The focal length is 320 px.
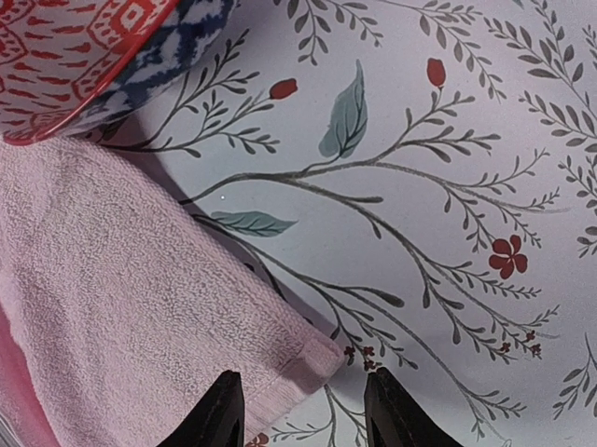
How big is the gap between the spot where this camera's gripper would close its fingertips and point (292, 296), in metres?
0.030

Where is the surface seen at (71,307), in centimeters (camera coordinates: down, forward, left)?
(4.2, 12.3, 11.1)

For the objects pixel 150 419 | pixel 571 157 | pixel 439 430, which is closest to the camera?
pixel 439 430

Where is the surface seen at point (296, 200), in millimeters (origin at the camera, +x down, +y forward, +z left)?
(-7, 101, 1)

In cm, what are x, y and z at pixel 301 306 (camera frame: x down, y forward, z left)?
(2.9, 10.5, -0.1)

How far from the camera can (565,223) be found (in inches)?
3.18

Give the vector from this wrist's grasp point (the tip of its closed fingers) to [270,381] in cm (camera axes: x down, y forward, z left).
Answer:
(0.8, 1.7, 1.2)

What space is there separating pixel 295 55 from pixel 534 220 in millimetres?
96

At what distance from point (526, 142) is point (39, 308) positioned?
0.726 feet

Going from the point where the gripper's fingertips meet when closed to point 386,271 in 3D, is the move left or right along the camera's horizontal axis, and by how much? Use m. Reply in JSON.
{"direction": "right", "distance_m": 0.026}

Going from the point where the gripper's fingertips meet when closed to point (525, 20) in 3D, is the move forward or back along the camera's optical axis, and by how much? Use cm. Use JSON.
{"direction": "back", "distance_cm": 1.7}

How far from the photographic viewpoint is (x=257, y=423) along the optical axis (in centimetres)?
11.3

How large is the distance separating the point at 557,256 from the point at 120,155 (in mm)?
170

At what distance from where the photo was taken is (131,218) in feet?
0.372

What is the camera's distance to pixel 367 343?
0.100m

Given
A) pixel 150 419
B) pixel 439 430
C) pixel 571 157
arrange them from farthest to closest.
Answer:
pixel 150 419
pixel 571 157
pixel 439 430

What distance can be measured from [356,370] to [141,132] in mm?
122

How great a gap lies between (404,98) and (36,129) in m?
0.108

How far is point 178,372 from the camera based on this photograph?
120mm

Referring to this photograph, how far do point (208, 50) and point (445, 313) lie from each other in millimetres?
125

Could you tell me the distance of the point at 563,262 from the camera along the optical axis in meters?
0.082

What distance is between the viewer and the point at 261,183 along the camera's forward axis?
104 millimetres

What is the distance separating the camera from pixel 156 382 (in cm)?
12.4

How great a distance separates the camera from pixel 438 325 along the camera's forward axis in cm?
9.4

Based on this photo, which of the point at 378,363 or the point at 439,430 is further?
the point at 378,363

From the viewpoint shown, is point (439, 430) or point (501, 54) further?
point (501, 54)

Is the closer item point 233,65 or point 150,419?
point 233,65
